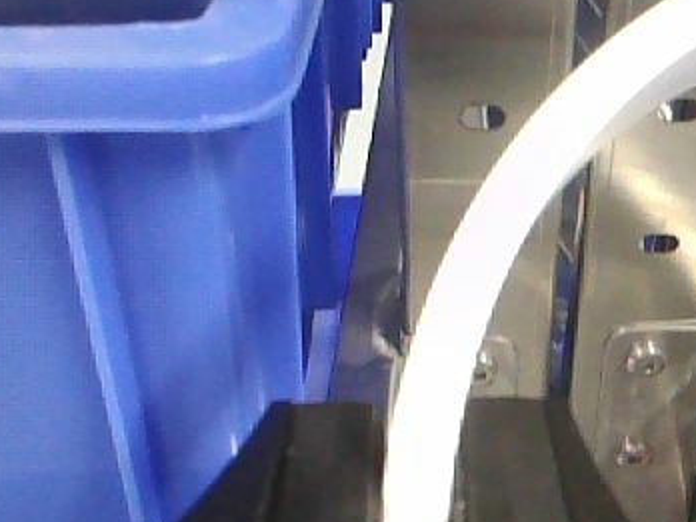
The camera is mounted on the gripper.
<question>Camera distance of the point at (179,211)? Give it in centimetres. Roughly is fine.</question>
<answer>About 20 centimetres.</answer>
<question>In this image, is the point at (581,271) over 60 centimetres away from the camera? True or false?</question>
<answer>False.</answer>
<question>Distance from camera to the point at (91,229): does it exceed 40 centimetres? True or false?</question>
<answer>False.</answer>
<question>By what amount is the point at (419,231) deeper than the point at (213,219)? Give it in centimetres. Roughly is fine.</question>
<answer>About 9 centimetres.</answer>
